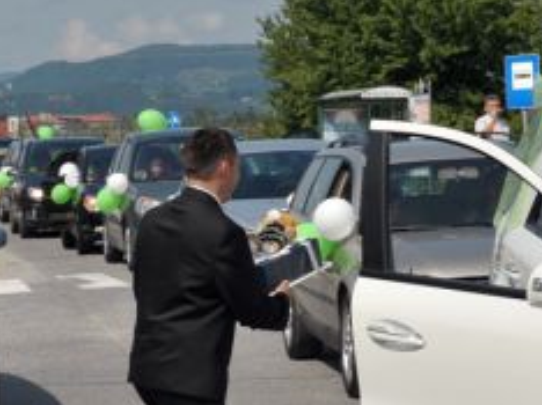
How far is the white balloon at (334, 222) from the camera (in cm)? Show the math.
Opposite edges: (311, 219), (358, 219)
Actual span ≈ 17.4 cm
Apparent span = 358 - 311 = 47 px
Focal length ≈ 2330 px
Depth = focal length · actual span / apparent span = 2330 · 17.4 / 47 = 862.6 cm
